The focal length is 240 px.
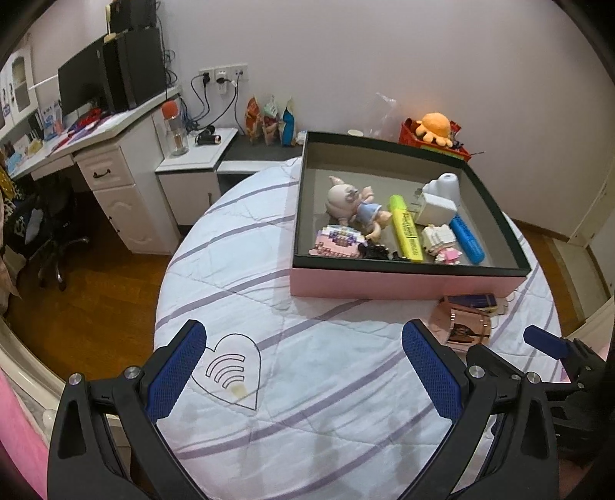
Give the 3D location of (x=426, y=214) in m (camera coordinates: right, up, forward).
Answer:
(0.156, 0.049, 0.266)

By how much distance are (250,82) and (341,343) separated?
1.165m

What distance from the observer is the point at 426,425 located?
0.143 metres

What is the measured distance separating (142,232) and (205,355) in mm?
1069

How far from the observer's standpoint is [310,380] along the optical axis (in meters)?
0.172

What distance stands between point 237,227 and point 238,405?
19.0 centimetres

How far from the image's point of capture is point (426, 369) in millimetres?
80

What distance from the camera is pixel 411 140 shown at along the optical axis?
0.899 m

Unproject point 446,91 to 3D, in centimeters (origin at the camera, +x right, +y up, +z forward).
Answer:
(71.7, 80.4, 80.7)

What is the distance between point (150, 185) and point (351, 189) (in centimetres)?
96.5

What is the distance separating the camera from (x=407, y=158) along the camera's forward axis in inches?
13.20

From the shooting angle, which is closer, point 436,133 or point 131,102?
point 131,102

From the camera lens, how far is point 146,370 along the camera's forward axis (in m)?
0.064

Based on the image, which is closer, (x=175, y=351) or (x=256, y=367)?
(x=175, y=351)

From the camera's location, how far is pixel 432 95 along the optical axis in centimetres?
84.3

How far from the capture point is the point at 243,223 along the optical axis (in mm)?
274

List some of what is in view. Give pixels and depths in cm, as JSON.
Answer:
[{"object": "heart motif", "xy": [229, 371], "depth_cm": 17.1}]

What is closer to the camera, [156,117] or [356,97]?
[156,117]
